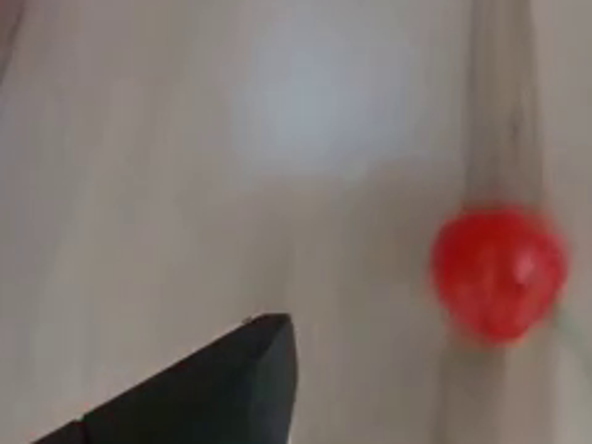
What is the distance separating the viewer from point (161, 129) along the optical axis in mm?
173

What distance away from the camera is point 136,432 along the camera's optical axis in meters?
0.076

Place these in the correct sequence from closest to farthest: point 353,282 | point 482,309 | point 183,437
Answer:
point 183,437 → point 482,309 → point 353,282

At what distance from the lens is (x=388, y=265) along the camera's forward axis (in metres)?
0.165

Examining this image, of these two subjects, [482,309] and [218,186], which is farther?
[218,186]

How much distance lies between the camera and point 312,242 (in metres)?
0.168

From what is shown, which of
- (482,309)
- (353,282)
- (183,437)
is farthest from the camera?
(353,282)

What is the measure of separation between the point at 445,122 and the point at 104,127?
0.227ft

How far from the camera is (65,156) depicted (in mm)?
179

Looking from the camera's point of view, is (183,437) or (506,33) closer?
(183,437)

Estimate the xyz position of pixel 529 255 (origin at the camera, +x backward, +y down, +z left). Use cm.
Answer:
(-14.0, 0.6, -4.2)

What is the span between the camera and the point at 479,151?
0.157 meters

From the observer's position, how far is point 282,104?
0.166 m

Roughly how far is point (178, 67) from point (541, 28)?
0.073 m

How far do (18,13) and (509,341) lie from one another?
4.63 inches

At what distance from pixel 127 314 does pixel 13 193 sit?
0.034 m

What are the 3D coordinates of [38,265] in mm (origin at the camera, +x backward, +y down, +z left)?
(-184, 9, 52)

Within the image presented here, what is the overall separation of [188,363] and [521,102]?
0.296 feet

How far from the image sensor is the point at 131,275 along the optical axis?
17.9 cm

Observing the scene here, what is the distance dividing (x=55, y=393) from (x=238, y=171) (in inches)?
2.46

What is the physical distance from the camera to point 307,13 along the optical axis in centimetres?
16.2

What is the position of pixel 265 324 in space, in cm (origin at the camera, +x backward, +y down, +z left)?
(-10.7, 1.3, 0.3)

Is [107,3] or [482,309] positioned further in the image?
[107,3]
